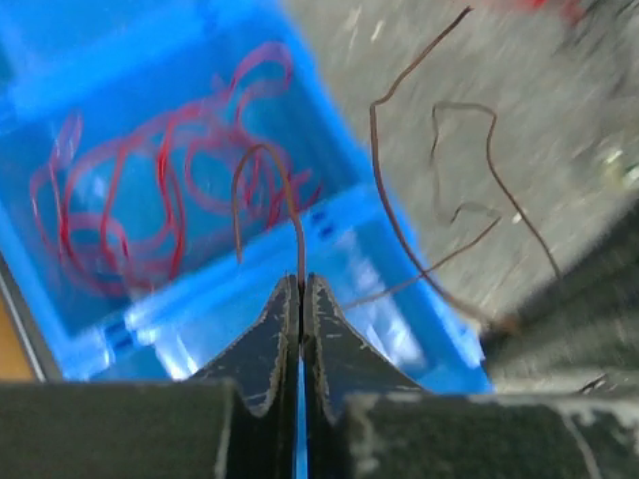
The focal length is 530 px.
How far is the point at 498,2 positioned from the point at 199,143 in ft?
0.994

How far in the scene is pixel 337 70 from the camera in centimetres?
45.6

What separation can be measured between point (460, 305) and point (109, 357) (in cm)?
27.6

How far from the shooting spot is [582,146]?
476 millimetres

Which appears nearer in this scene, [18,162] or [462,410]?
[462,410]

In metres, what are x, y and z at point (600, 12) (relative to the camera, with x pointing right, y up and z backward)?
(0.265, 0.214, -0.496)

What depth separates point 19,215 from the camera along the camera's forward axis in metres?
0.318

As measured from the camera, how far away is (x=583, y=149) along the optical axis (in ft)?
1.562

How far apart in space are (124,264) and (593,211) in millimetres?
399

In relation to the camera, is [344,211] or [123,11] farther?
[123,11]

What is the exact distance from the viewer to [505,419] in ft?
0.111

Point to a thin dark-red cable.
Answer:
(378, 165)

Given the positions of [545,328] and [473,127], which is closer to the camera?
[545,328]

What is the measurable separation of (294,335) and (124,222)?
34.5 centimetres

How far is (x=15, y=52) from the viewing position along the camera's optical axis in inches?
16.51

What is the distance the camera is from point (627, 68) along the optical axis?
19.39 inches

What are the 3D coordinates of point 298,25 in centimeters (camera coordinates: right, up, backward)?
(-1.8, 18.6, -45.6)

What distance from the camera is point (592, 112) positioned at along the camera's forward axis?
1.581ft
